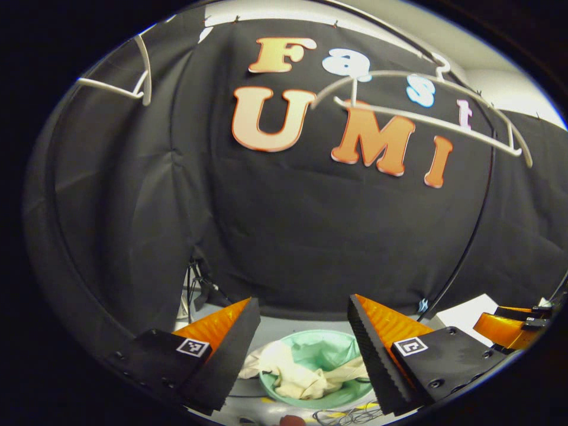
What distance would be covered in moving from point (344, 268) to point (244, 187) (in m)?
0.663

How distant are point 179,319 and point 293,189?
39.52 inches

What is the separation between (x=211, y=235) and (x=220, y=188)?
0.268 meters

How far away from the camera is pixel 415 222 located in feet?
2.432

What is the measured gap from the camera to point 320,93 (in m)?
0.567

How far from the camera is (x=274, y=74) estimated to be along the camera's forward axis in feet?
1.790

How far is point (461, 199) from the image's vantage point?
2.135 feet

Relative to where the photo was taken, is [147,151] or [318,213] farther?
[318,213]

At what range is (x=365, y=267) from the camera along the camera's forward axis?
881 millimetres

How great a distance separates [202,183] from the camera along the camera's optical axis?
2.451 ft

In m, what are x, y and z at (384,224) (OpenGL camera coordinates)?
(0.455, -0.059, -0.769)

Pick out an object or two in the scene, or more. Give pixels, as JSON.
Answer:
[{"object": "hamper", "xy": [333, 400]}]

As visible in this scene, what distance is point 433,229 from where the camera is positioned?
0.733m

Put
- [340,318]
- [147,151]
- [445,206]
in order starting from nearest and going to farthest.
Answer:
1. [147,151]
2. [445,206]
3. [340,318]

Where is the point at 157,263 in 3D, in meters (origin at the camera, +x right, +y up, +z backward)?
(-0.529, -0.229, -0.627)

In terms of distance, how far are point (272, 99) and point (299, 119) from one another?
14.0cm

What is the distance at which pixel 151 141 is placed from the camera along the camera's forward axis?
51.4cm
